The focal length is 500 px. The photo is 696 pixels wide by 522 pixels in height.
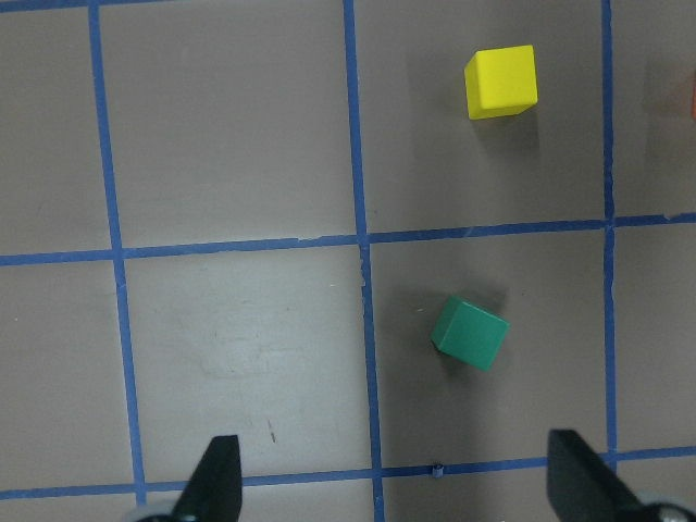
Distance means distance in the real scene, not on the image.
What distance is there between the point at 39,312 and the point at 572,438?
1.679 ft

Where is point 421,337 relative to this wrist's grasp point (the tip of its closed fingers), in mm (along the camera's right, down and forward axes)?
(58, 17, 342)

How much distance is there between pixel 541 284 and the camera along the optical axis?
49.9 centimetres

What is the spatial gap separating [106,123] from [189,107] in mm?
81

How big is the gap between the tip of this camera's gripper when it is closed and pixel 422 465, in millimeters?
388

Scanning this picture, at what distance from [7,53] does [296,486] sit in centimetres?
50.4

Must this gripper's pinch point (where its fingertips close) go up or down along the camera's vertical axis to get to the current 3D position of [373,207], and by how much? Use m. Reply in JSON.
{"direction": "up", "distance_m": 0.112}

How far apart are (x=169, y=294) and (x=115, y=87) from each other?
0.664ft

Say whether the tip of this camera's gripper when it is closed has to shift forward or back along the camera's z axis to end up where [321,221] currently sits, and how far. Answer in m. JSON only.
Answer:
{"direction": "forward", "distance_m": 0.330}

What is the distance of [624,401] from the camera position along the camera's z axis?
0.510 m

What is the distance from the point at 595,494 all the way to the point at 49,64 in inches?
21.65

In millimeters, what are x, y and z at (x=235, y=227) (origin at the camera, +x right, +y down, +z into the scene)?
(-112, -34, 490)

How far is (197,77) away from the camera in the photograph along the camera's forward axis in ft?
1.565

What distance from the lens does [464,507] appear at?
51.7cm

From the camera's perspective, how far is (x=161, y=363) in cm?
50.0

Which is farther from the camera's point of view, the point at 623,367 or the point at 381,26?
the point at 623,367

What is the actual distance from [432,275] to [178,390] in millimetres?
277

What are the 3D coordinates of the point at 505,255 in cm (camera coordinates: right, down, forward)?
(15.2, -0.8, 49.6)

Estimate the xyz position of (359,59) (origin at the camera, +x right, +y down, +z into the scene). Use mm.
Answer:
(8, -193, 478)

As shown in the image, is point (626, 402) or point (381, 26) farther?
point (626, 402)

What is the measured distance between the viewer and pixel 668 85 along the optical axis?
484 millimetres

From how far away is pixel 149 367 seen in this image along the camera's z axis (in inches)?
19.70

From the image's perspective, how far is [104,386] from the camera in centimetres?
50.2

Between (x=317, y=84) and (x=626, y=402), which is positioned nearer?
(x=317, y=84)

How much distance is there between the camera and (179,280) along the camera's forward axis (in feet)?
1.619
